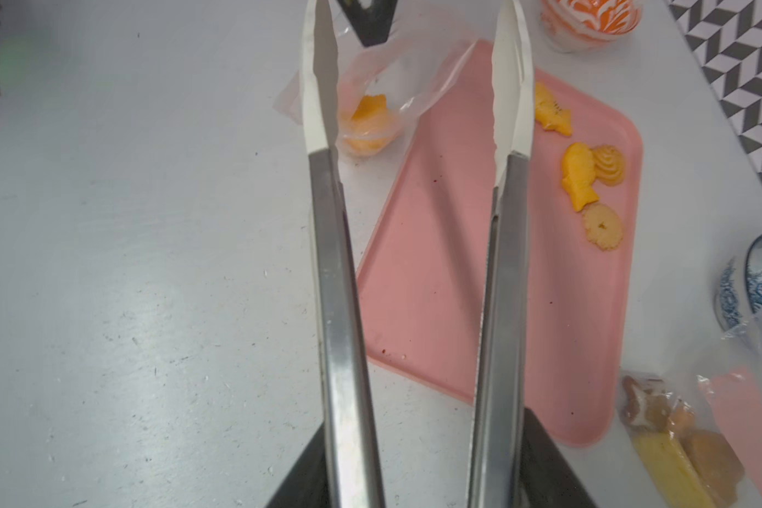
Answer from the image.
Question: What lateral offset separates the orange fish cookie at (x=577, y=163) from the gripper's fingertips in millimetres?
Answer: right: 163

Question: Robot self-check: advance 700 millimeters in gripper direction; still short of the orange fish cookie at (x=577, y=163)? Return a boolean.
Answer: False

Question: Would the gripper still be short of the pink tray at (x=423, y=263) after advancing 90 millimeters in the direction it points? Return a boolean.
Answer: True

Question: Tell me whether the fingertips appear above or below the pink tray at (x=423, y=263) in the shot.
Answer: Below

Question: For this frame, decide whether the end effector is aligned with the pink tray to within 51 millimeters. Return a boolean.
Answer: False

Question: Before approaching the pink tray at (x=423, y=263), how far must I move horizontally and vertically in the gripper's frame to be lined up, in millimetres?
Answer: right: 14; down: 71

